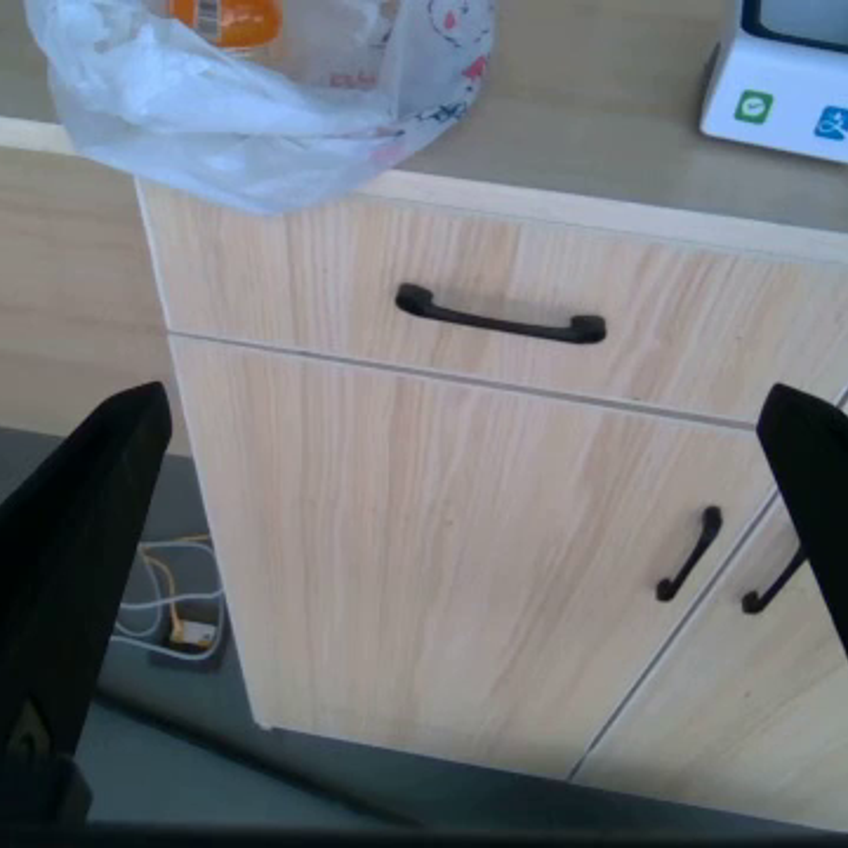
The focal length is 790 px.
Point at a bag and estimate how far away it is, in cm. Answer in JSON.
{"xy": [265, 137], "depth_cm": 35.7}
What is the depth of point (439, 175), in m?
0.409
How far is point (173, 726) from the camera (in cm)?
112.4
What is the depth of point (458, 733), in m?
0.979
